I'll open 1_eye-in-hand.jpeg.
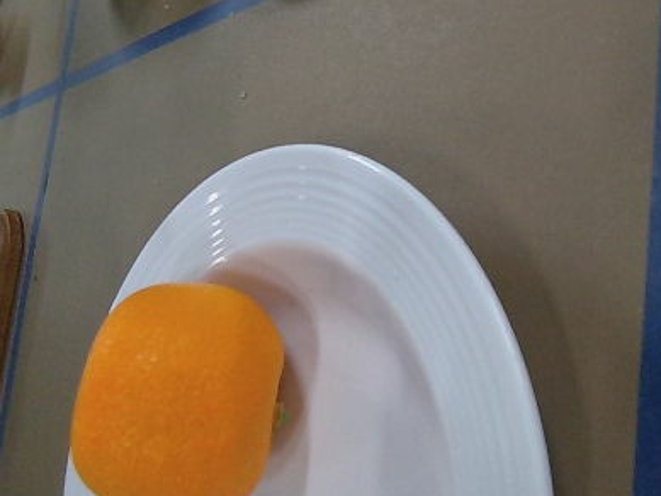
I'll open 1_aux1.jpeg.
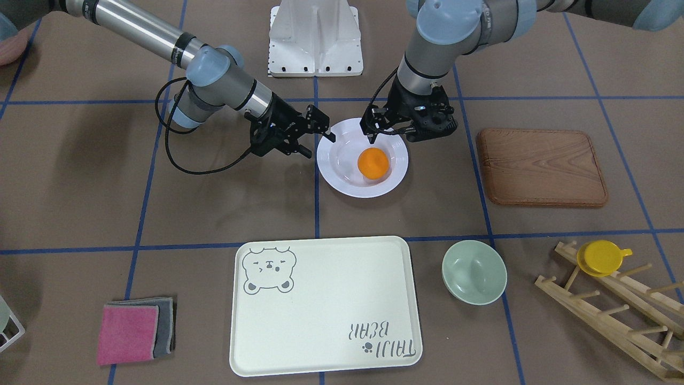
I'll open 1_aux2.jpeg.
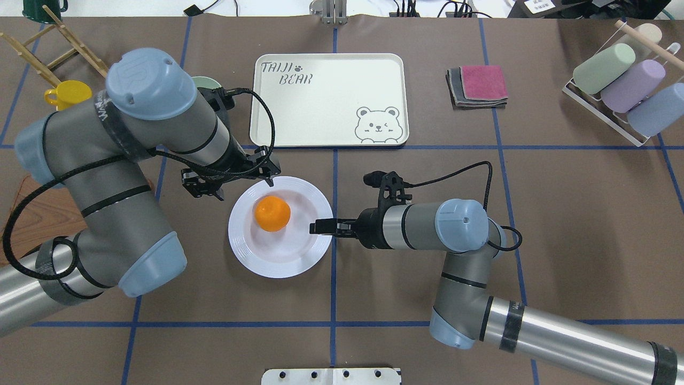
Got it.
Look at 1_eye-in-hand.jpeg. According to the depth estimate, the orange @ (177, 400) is 23.0 centimeters from the camera.
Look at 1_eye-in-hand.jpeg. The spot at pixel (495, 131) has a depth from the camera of 22.8 centimeters.
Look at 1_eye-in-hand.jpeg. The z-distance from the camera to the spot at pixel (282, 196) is 24.5 centimeters.
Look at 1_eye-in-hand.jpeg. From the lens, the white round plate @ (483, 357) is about 17.4 centimeters away.
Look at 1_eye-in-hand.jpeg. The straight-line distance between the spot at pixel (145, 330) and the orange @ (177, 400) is 2.5 centimeters.
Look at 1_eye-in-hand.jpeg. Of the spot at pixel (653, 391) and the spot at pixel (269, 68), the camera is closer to the spot at pixel (653, 391).
